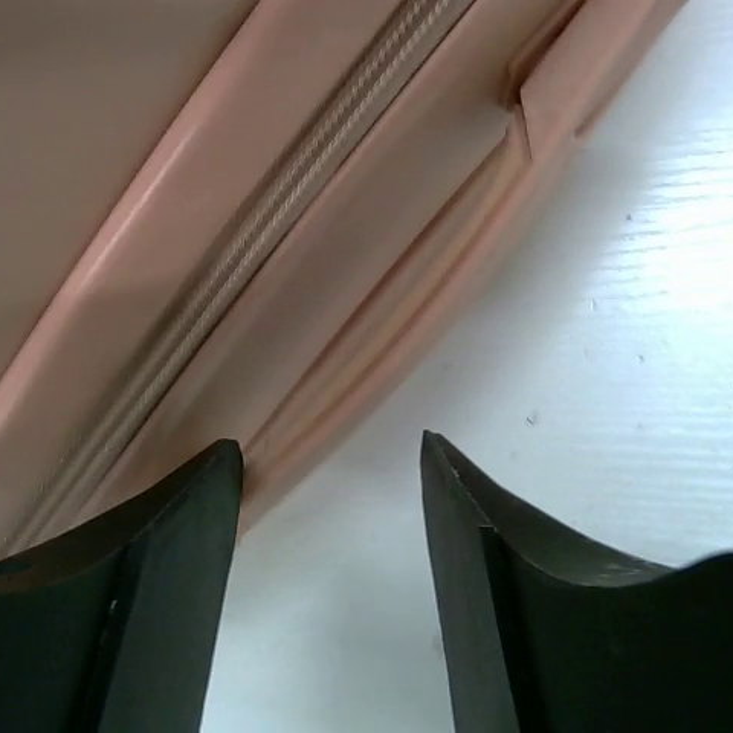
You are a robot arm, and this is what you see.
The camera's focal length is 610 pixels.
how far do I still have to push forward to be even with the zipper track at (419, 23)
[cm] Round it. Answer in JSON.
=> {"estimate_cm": 3}
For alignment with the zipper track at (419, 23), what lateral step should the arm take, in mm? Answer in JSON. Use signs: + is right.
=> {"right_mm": 17}
